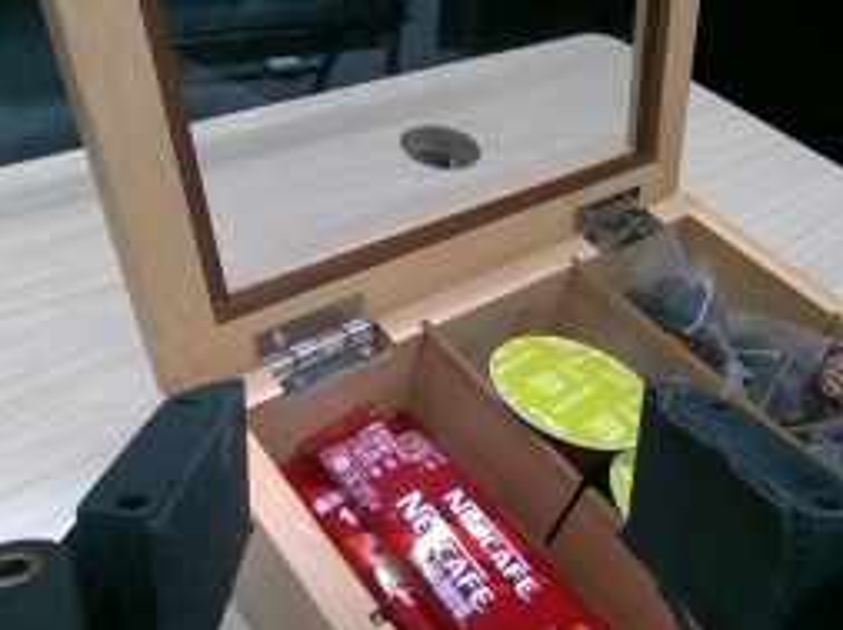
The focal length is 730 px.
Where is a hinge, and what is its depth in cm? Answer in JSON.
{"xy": [321, 341], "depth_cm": 21.8}
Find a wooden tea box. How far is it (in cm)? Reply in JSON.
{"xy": [381, 208], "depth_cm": 22.7}
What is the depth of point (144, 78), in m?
0.16
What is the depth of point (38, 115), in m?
1.52
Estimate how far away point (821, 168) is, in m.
0.49
